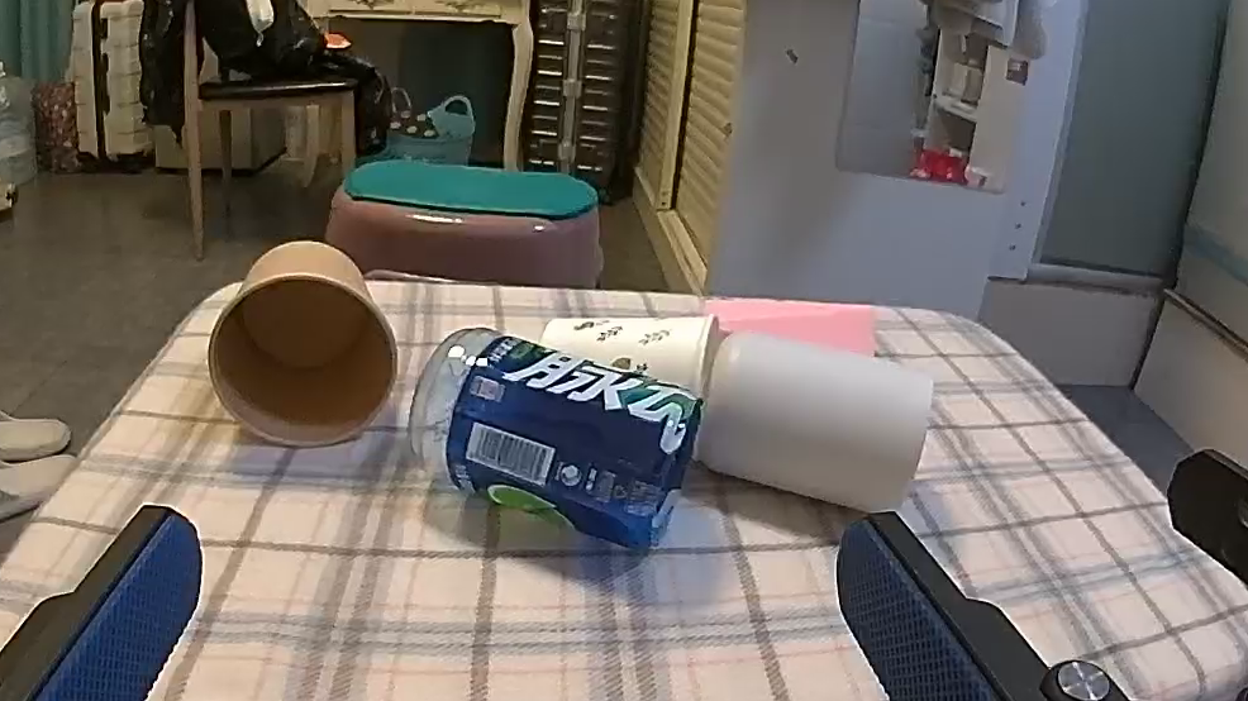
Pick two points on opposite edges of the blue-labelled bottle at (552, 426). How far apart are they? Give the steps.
Real size ≈ 6.6 cm
Edge pixels: (524, 510), (575, 358)
Size in the image = sqrt((575 - 524)^2 + (510 - 358)^2) = 160 px
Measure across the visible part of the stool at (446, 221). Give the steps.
Real size ≈ 31.9 cm
Edge pixels: (331, 212), (599, 234)
Size in the image = sqrt((599 - 331)^2 + (234 - 212)^2) = 269 px
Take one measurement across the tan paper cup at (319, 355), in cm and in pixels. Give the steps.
Real size ≈ 8.8 cm
Edge pixels: (231, 302), (386, 396)
Size in the image = sqrt((386 - 231)^2 + (396 - 302)^2) = 181 px
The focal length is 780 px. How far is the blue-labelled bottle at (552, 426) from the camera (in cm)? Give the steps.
Distance = focal length * real size / size in the image = 780 * 6.6 / 160 = 32.2 cm
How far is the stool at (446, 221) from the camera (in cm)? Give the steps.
Distance = focal length * real size / size in the image = 780 * 31.9 / 269 = 92.5 cm
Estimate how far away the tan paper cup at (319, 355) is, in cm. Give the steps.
Distance = focal length * real size / size in the image = 780 * 8.8 / 181 = 37.9 cm
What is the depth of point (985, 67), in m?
1.36
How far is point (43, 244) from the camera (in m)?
1.95
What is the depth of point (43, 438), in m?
1.09
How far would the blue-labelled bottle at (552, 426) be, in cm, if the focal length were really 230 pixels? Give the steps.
Distance = focal length * real size / size in the image = 230 * 6.6 / 160 = 9.5 cm
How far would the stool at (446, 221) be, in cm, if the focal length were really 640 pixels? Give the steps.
Distance = focal length * real size / size in the image = 640 * 31.9 / 269 = 75.9 cm
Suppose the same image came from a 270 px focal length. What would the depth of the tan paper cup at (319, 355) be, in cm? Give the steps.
Distance = focal length * real size / size in the image = 270 * 8.8 / 181 = 13.1 cm
